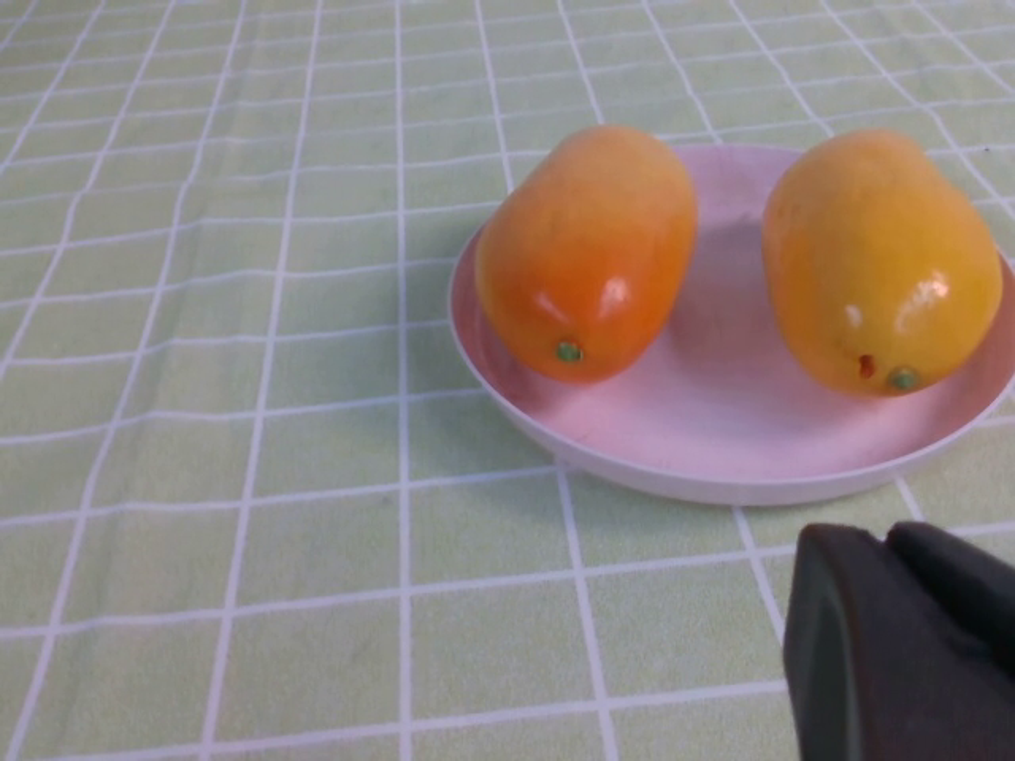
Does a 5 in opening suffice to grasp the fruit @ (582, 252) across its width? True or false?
True.
